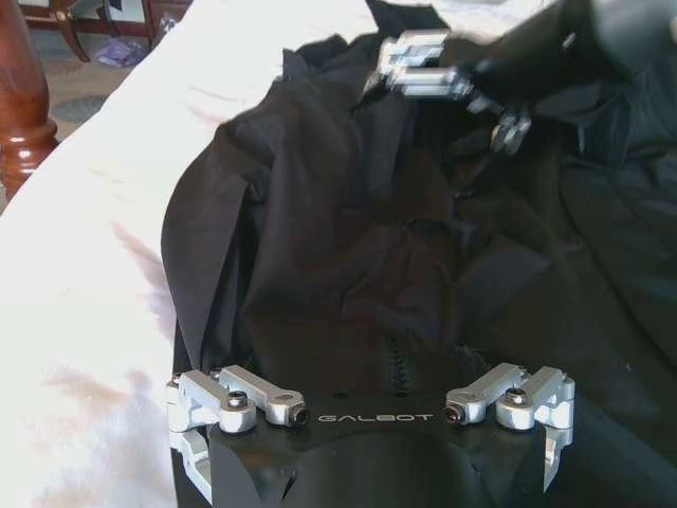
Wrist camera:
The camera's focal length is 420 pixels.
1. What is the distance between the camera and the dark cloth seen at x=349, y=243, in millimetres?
I'd say 261 millimetres.
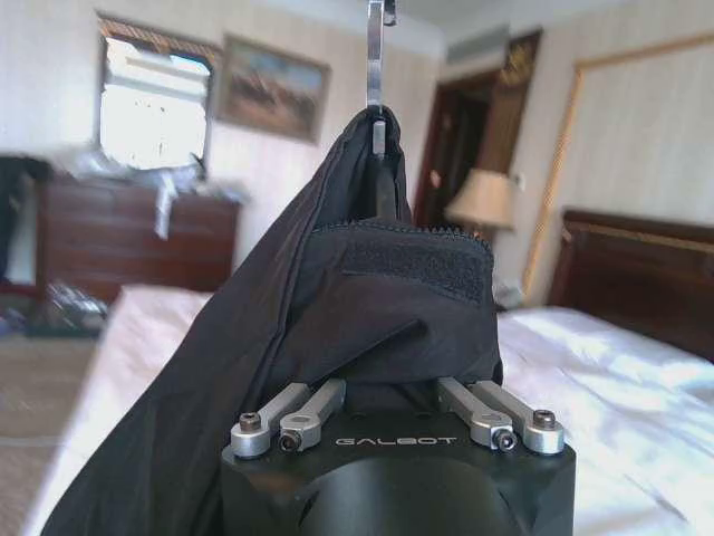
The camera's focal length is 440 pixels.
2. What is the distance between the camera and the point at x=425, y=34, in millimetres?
I'd say 3680 millimetres.
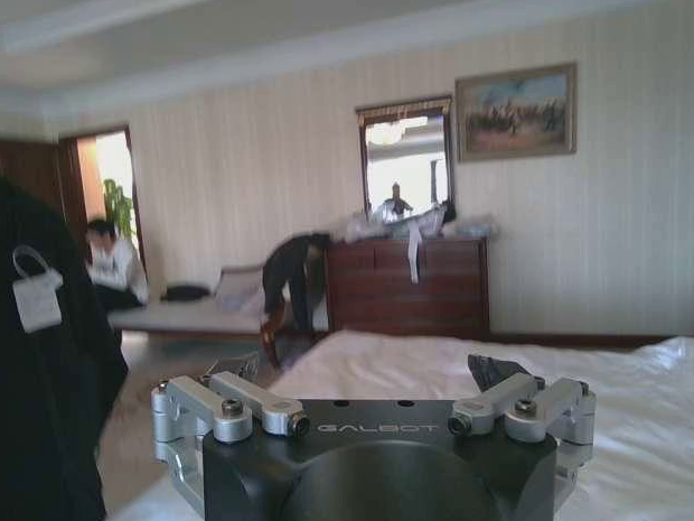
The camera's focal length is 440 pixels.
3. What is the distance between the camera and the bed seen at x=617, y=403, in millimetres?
I'd say 1008 millimetres.
